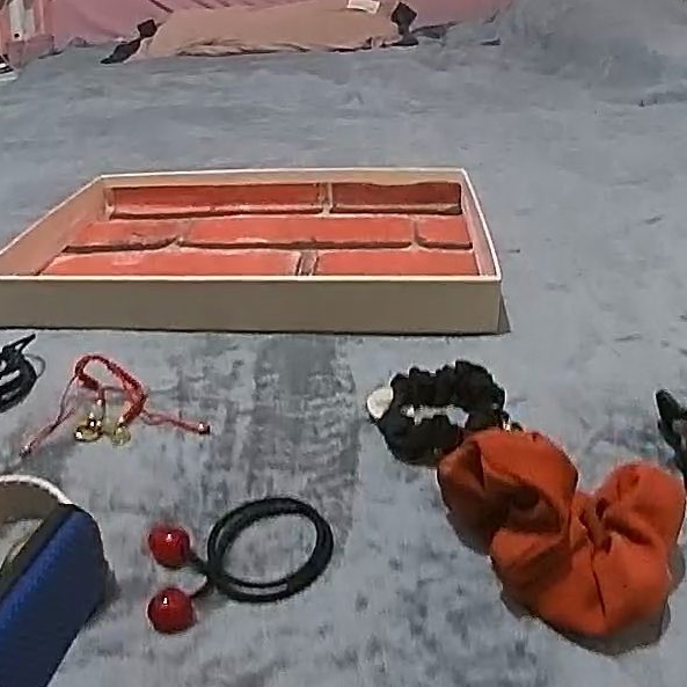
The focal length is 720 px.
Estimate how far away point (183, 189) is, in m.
0.617
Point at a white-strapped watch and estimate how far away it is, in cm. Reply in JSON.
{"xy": [7, 501], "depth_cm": 26.3}
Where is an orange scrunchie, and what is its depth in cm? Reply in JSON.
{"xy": [586, 563], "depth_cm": 22.8}
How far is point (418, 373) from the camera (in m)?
0.353
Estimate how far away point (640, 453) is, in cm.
31.7
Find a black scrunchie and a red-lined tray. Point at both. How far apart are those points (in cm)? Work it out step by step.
Black scrunchie: at (463, 385), depth ≈ 34.1 cm
Red-lined tray: at (232, 249), depth ≈ 53.4 cm
Difference in the image plane ≈ 17.5 cm
Depth difference = 53.4 - 34.1 = 19.3 cm
Distance = √(difference in the image plane² + depth difference²) = √(17.5² + 19.3²) = 26.1 cm
